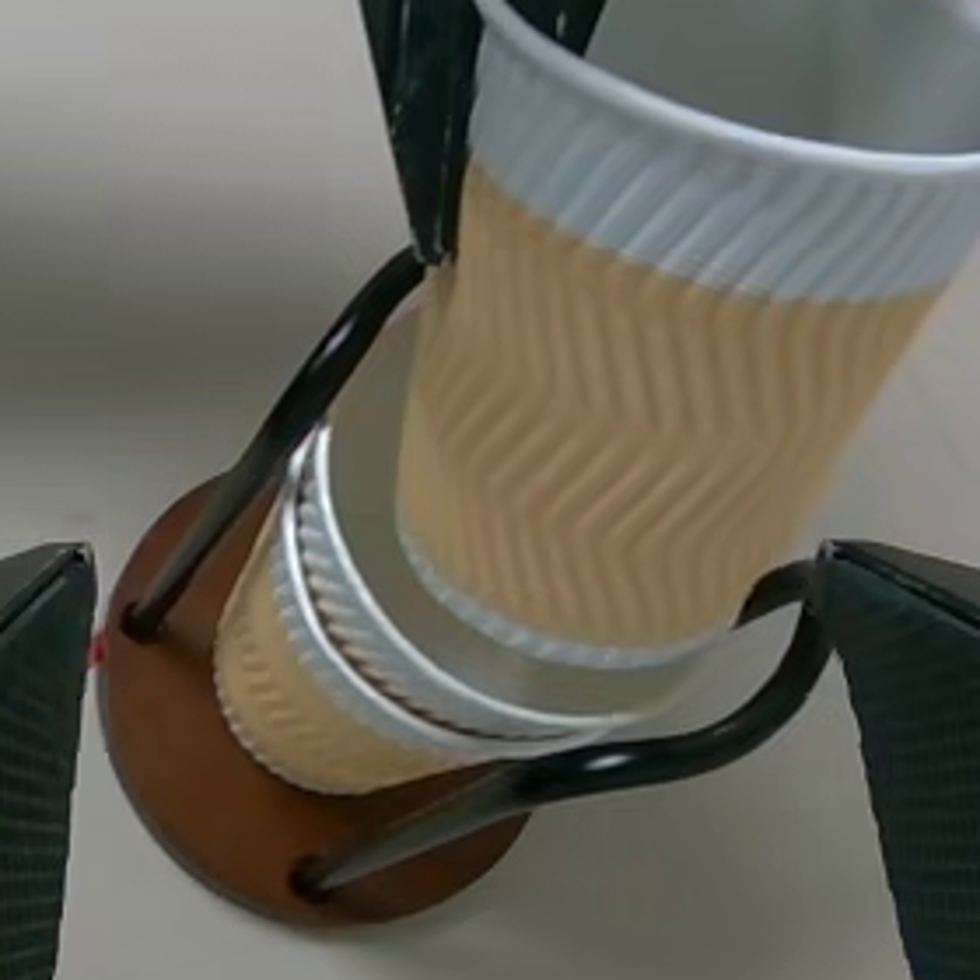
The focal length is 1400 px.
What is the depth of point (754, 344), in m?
0.155
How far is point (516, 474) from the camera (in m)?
0.179
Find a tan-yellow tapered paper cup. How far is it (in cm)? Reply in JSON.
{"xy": [726, 208], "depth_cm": 14.2}
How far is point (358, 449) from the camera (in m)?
0.214
